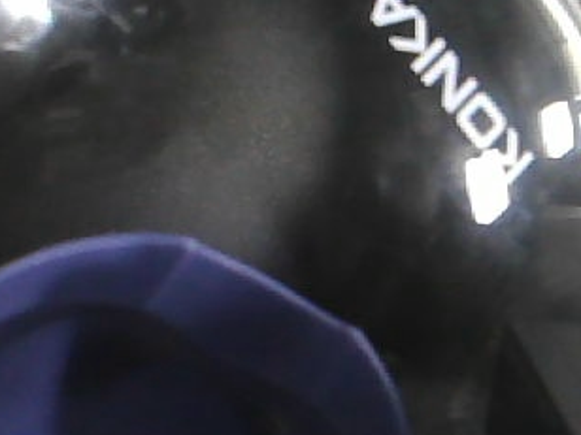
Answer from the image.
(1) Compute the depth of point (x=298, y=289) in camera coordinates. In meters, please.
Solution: Around 0.223 m
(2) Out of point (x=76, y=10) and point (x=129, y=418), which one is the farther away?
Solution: Point (x=76, y=10)
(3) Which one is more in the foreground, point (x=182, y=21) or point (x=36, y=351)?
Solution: Point (x=36, y=351)
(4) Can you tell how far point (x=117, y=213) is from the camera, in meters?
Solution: Around 0.220 m
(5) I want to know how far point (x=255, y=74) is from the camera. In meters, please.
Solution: Around 0.213 m
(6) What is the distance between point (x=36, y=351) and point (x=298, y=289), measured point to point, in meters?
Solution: Around 0.128 m
